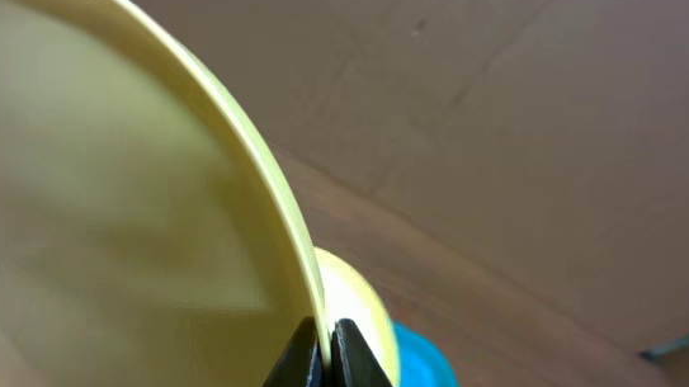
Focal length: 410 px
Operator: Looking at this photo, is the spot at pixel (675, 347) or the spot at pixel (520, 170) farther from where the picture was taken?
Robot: the spot at pixel (675, 347)
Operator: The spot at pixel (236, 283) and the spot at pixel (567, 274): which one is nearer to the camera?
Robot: the spot at pixel (236, 283)
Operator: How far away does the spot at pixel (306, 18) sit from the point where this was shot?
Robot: 18.0 inches
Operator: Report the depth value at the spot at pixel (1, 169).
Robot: 5.0 inches
